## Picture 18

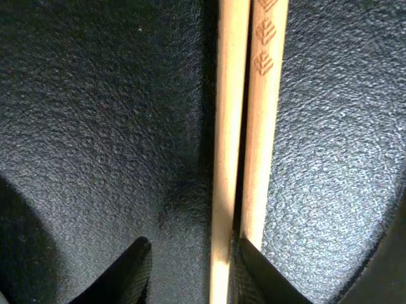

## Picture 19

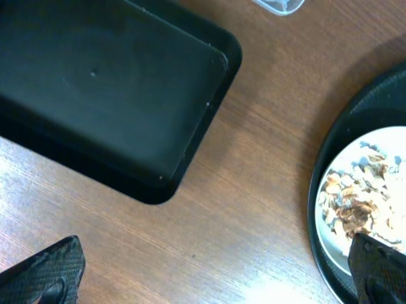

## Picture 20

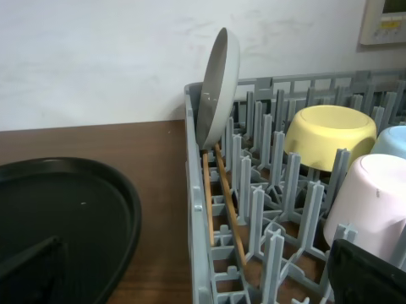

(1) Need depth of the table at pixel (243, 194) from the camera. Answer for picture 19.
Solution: approx. 12.7 inches
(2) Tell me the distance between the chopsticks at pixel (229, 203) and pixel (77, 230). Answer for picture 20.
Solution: approx. 7.5 inches
